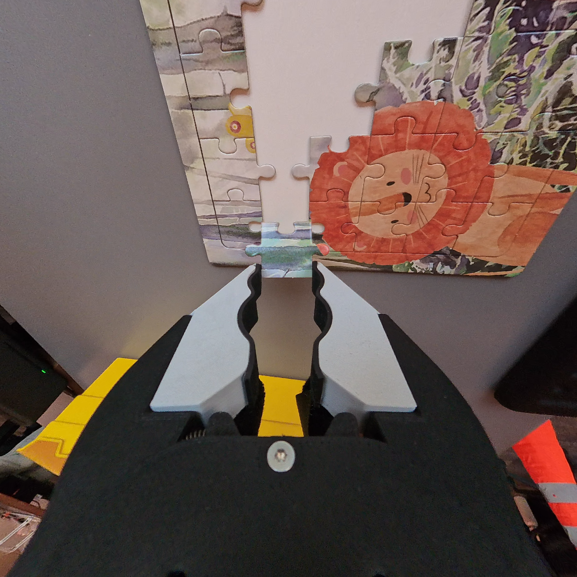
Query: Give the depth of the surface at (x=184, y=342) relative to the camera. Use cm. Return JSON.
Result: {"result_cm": 8}
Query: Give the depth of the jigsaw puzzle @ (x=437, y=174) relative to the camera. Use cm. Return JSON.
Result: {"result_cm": 13}
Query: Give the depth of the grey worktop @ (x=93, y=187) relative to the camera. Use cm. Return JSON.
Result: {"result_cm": 16}
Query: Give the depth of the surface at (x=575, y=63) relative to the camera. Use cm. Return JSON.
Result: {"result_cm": 10}
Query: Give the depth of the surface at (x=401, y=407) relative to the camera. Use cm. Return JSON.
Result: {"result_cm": 6}
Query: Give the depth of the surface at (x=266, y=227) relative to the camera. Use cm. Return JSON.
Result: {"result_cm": 15}
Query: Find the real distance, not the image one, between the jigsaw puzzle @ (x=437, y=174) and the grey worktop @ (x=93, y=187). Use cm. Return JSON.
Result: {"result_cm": 21}
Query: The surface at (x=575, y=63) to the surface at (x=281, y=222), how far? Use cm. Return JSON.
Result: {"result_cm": 14}
